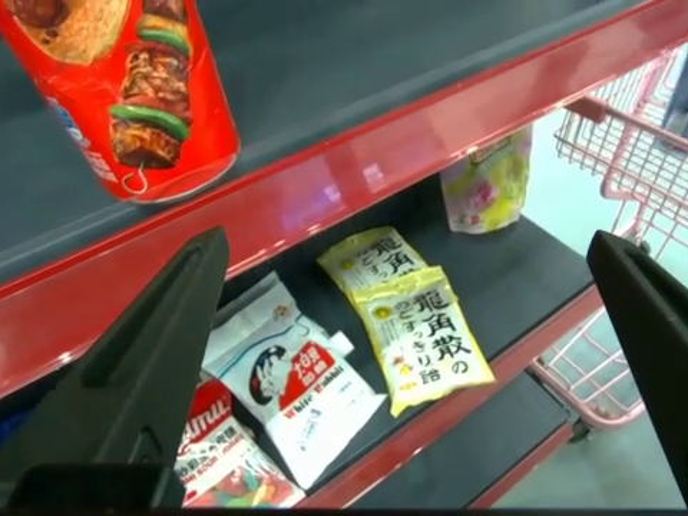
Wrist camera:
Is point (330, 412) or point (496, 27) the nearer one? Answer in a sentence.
Between point (330, 412) and point (496, 27), the one that comes first in depth is point (496, 27).
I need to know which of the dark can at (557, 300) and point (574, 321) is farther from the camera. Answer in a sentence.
I can't tell, because I don't see any dark can.
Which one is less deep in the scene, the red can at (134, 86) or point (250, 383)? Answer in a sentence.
Of point (250, 383) and the red can at (134, 86), the one nearer the lens is the red can at (134, 86).
